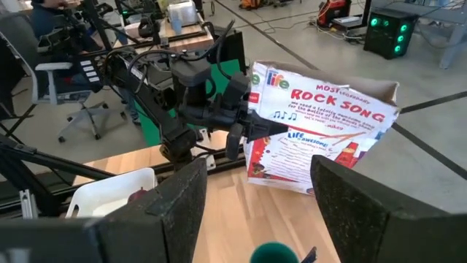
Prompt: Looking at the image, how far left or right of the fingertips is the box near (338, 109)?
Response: Right 155 millimeters

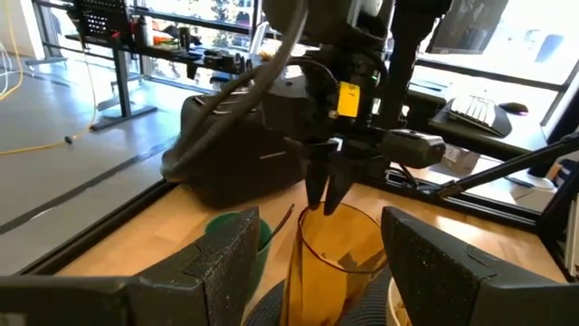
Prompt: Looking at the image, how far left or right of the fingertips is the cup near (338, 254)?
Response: Right 36 millimeters

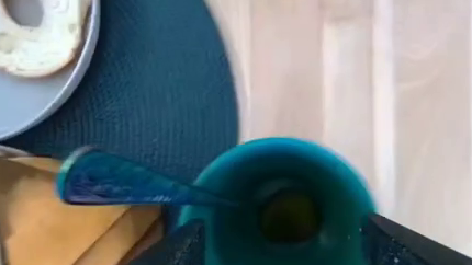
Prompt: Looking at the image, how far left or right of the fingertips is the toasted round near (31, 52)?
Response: Left 161 millimeters

